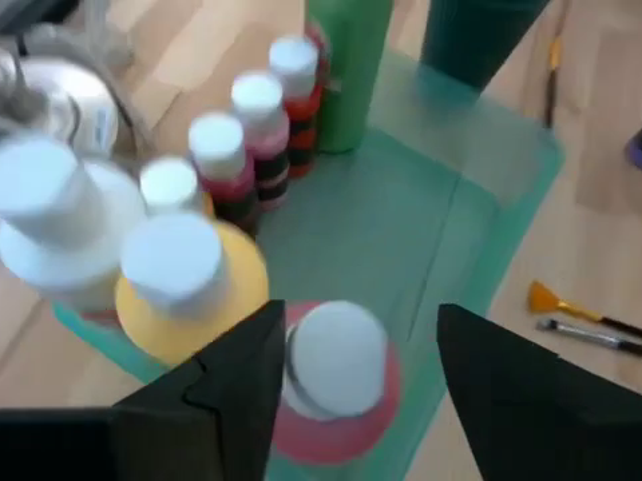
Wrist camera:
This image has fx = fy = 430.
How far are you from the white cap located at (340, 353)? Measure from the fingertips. 1.1 cm
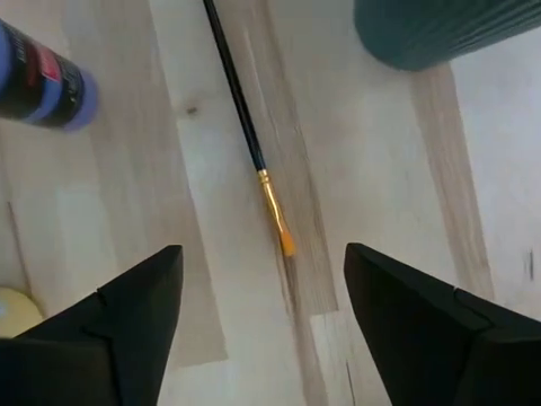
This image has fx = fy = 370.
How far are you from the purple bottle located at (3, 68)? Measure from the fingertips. 10.5 cm
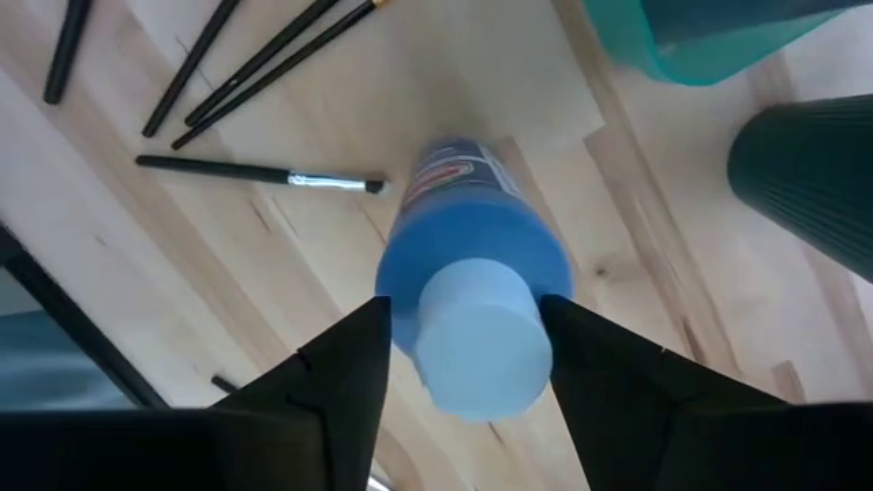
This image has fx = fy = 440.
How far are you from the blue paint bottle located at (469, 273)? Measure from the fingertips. 1.8 cm
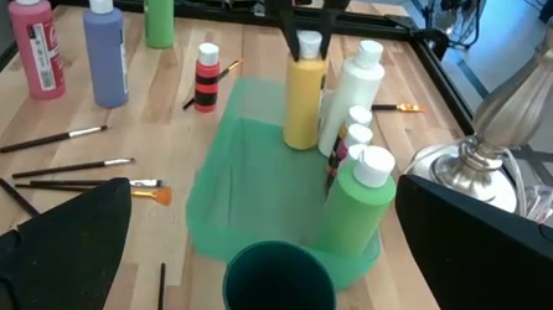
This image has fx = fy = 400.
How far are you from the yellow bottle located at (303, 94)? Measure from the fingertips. 39.1 cm
